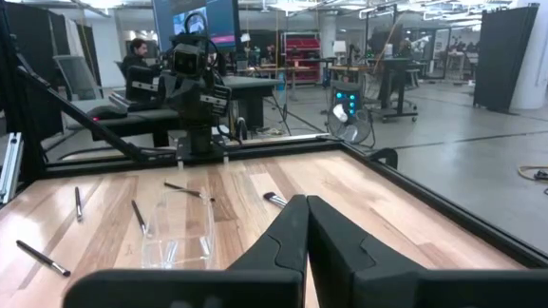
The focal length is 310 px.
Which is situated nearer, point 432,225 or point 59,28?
point 432,225

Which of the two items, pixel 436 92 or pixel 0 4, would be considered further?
pixel 436 92

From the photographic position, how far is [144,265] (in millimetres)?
380

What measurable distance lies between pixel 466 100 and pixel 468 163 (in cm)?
271.6

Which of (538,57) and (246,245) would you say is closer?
(246,245)

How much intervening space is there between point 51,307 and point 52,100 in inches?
18.26

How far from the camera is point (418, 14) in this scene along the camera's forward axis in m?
4.684

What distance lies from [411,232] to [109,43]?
4.651m

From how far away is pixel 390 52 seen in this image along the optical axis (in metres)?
4.606

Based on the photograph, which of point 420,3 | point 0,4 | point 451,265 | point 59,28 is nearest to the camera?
point 451,265

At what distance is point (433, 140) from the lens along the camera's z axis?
3.747 metres

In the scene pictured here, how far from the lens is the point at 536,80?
4.289 metres

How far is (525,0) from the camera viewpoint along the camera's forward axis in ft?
13.663

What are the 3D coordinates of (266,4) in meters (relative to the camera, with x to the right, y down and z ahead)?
(-0.109, -2.159, 4.432)

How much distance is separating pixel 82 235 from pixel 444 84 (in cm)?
585.5

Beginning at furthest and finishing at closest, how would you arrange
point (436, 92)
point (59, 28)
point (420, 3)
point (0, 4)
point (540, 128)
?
point (436, 92) > point (420, 3) > point (540, 128) > point (59, 28) > point (0, 4)

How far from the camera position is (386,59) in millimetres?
4514

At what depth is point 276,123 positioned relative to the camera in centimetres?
389.4

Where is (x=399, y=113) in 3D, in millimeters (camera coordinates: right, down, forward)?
(1861, -598, 4548)

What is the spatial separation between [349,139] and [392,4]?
2.461 meters

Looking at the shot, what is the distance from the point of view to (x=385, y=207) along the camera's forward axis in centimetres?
50.9

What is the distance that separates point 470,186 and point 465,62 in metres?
3.135

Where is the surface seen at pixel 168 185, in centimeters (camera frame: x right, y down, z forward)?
(-20.8, 6.3, 61.1)
